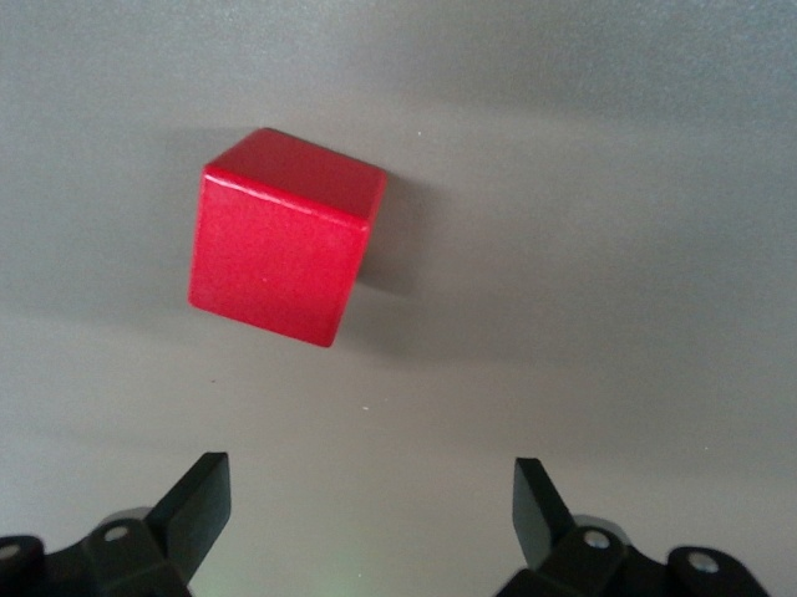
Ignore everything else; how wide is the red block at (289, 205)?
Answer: 52mm.
